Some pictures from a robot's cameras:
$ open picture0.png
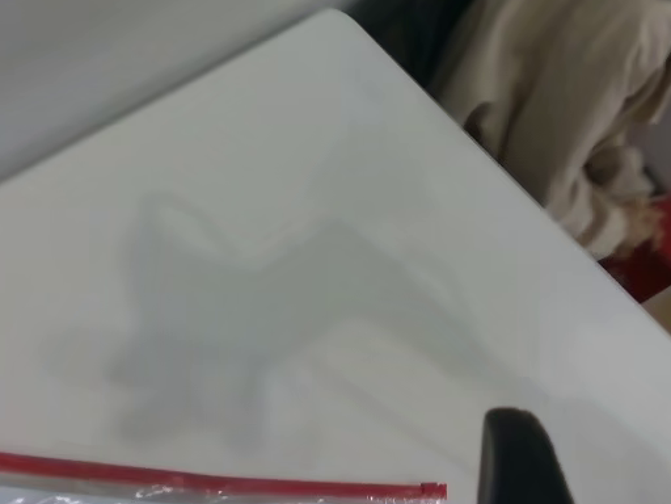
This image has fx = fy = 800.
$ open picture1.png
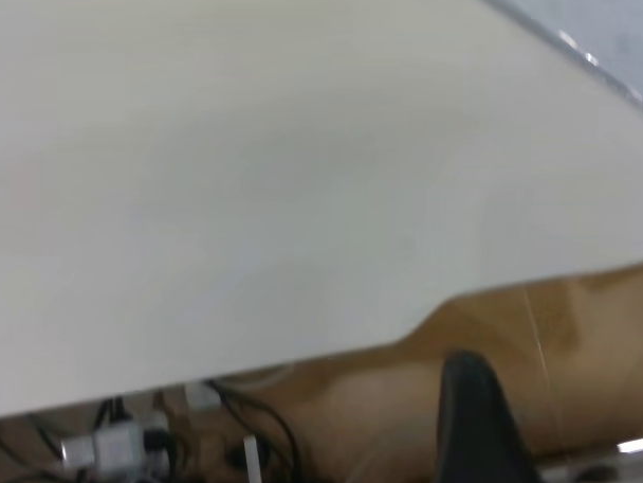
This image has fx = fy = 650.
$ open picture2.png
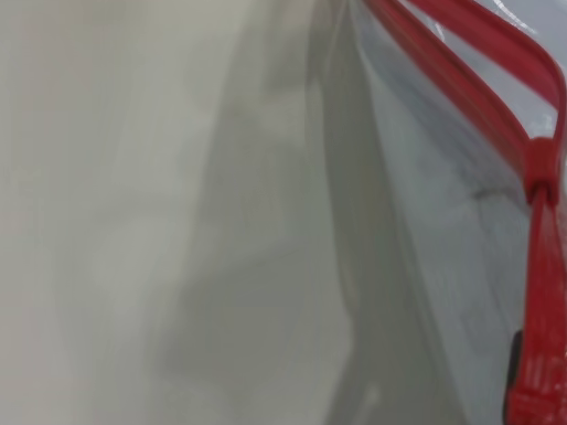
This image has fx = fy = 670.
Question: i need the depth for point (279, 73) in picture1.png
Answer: ~48.5 centimetres

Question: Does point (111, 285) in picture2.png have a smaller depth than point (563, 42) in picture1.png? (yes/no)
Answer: yes

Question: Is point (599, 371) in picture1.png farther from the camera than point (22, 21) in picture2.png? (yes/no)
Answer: yes

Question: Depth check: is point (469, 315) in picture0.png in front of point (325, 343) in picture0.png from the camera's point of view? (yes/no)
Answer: no

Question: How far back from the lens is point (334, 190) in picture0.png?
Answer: ~66.2 centimetres

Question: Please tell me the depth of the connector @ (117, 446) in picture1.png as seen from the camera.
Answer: ~97.6 centimetres

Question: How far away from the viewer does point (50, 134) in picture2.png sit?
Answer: ~24.1 centimetres

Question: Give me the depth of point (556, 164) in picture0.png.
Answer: ~95.3 centimetres

